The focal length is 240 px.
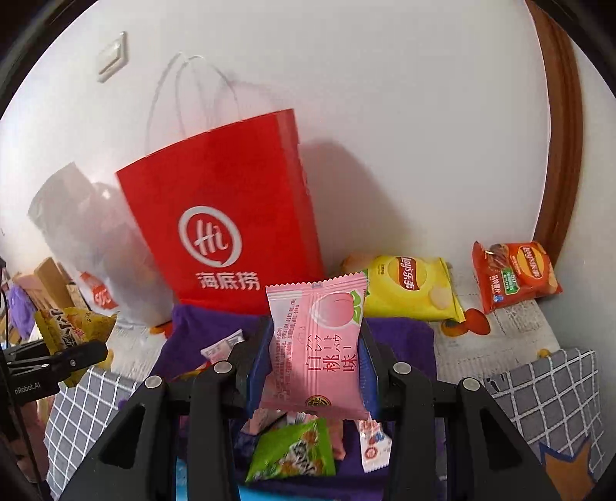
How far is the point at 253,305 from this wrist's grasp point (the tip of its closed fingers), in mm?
200

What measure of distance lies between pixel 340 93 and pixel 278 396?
33.1 cm

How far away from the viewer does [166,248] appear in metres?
0.275

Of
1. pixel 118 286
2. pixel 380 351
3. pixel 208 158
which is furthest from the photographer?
pixel 118 286

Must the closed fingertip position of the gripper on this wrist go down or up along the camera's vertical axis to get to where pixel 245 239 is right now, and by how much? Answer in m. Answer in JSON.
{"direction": "up", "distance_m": 0.061}

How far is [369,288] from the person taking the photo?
0.309 metres

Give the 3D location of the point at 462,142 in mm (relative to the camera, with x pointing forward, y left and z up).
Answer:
(272, -225, 179)

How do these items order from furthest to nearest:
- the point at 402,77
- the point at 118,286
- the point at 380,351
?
the point at 118,286, the point at 402,77, the point at 380,351

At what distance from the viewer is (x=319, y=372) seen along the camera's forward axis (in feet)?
0.308

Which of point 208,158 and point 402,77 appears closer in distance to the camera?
point 208,158

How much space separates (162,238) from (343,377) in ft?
0.929

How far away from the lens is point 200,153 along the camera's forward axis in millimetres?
193

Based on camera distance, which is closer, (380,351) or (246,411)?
(246,411)

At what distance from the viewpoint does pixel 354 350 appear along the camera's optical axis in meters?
0.097

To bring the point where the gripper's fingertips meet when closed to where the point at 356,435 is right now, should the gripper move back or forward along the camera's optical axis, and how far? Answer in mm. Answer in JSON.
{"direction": "forward", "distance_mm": 56}

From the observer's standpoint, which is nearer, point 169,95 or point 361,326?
point 361,326

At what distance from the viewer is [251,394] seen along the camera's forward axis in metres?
0.069

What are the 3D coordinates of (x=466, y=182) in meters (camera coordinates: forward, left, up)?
(0.306, -0.245, 0.126)

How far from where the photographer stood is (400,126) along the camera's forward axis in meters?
0.275

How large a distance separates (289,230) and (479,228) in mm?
340

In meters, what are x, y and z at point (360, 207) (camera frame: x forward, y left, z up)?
(0.349, -0.072, 0.083)

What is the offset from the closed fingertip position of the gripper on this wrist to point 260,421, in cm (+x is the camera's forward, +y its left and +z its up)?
(6.3, 5.2, -11.9)

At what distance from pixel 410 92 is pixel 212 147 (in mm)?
265

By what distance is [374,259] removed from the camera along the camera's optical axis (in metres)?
0.353

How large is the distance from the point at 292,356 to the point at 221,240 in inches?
7.68

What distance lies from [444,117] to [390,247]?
228 millimetres

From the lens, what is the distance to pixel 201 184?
0.701 ft
